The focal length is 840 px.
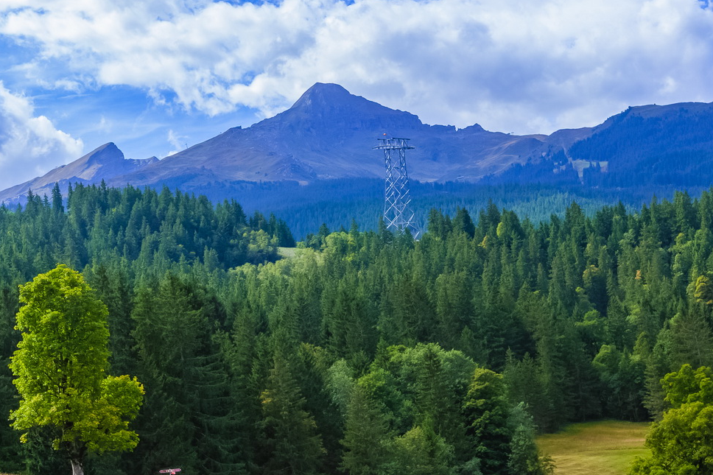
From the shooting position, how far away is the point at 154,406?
65.1m

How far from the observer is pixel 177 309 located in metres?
70.1

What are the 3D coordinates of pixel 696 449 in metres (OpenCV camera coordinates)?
(28.65, 18.00, 71.80)

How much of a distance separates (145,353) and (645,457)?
45.9 metres

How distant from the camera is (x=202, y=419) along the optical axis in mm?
68711

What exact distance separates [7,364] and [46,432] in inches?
359

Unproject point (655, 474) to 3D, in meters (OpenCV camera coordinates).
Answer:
(25.68, 20.47, 72.83)

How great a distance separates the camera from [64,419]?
46806mm

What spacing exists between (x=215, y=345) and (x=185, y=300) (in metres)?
7.91

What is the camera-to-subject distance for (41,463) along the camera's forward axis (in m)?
58.5

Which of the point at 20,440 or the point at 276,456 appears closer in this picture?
the point at 20,440

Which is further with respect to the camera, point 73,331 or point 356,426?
point 356,426

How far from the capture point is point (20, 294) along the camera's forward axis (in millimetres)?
45337

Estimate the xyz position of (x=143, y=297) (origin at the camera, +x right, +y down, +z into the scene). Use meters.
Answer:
(-17.58, 5.03, 68.57)

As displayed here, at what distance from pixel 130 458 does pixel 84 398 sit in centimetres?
1928

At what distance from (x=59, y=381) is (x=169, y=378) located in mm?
19006

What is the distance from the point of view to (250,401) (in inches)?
2902

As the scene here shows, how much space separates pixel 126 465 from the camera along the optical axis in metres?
63.6

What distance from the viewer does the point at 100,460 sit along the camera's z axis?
6028cm

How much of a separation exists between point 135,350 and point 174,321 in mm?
3983

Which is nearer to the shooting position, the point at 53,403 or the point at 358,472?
the point at 53,403
